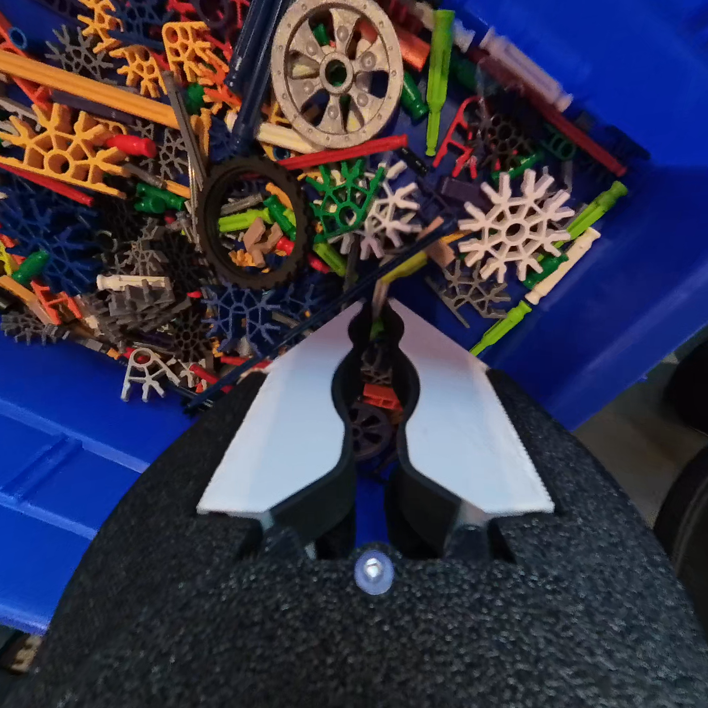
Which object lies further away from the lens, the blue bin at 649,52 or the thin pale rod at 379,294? the thin pale rod
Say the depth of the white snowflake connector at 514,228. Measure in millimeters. 124 mm
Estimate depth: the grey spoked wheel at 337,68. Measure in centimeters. 10.9 cm
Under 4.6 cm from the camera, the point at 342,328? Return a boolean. false
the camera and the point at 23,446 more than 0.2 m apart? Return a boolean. false
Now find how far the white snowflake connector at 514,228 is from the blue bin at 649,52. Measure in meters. 0.056 m
